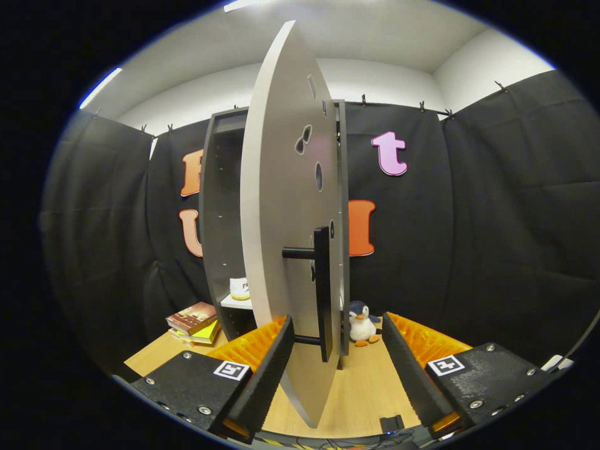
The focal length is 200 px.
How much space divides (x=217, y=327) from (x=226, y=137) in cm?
80.9

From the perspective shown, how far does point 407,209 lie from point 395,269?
354 millimetres

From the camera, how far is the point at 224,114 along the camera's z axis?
0.504 metres

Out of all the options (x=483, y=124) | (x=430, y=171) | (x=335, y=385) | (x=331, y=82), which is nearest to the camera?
(x=335, y=385)

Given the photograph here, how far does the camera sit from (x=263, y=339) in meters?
0.112

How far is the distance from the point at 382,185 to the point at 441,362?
0.963 metres

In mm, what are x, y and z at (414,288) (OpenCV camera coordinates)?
(589, 383, 901)

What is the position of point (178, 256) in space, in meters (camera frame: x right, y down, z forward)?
(-0.729, 0.198, 1.048)

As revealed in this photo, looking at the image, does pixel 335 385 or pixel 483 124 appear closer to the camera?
pixel 335 385

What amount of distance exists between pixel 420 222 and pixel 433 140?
523 mm

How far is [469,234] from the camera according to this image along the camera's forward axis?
0.735m

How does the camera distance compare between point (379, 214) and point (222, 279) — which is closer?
point (222, 279)

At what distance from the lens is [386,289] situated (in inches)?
36.85

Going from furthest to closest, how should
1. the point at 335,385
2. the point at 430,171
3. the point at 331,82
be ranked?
the point at 331,82, the point at 430,171, the point at 335,385

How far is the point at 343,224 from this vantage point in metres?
0.454

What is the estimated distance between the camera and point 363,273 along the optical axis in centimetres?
95.9

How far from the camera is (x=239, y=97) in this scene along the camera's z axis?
42.27 inches

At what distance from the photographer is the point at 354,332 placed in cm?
67.4

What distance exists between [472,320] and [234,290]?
3.569 feet

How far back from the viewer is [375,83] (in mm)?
1013

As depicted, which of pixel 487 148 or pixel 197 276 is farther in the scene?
pixel 197 276

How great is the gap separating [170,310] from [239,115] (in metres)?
1.259

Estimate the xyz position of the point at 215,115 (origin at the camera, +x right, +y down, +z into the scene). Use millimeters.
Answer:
(-267, -369, 490)
